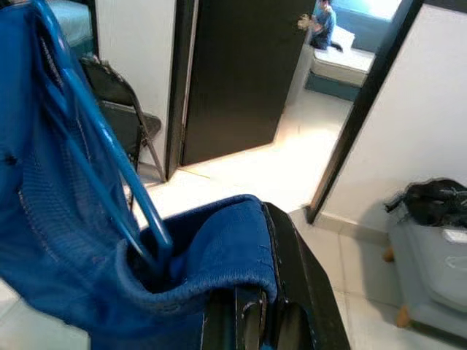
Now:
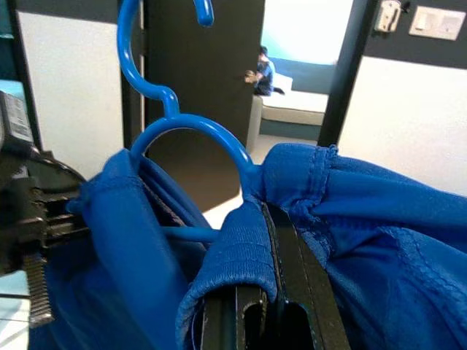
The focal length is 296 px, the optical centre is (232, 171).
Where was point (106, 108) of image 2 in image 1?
[160, 32]
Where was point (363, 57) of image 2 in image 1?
[424, 5]
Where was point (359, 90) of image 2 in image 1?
[408, 43]
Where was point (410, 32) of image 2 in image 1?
out of view
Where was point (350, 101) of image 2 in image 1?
[396, 55]
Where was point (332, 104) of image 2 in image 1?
[378, 57]
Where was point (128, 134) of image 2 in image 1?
[176, 60]
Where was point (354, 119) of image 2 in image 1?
[396, 74]
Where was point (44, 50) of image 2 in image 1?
out of view
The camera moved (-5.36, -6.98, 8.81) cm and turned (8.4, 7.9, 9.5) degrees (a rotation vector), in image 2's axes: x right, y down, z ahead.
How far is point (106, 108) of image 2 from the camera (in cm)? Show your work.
Match in image 1: (160, 32)
Lens distortion: small
With the camera's turn undone = (160, 32) rotated by (-8.4, -7.9, -9.5) degrees = (102, 93)
Disparity in y = 93 - 108 = -15 px
Pixels from centre = 93 - 171 = -78 px
Depth = (focal length × move down - pixels from centre × move ahead) / disparity = (296 × (-6.98) - (-78) × 8.81) / (-15) = (-2066.08 - (-687.18)) / (-15) = -1378.9 / (-15) = 91.9 cm
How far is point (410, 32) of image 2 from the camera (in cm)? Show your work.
Match in image 1: out of view, so can't triangulate
Estimated depth ≈ 88.6 cm
